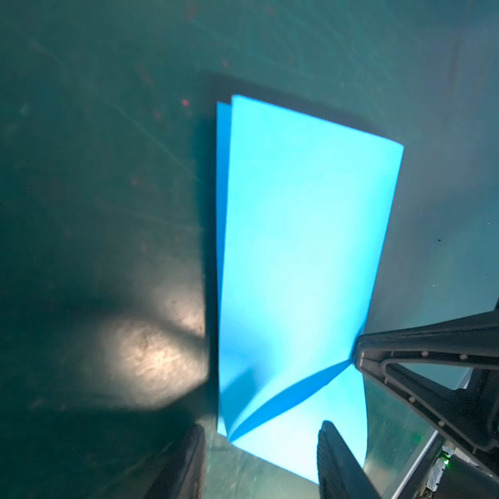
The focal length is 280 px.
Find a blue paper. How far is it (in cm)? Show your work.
Location: (305, 175)
Opposite edges: (268, 461), (311, 116)
Size in pixels = √((311 - 268)² + (461 - 116)²) = 348 px
True size ≈ 13.2 cm
Distance from the camera = focal length · true size / size in pixels = 280 · 13.2 / 348 = 10.6 cm
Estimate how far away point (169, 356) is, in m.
0.09
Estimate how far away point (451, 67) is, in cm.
16.0
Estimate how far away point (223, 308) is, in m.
0.09
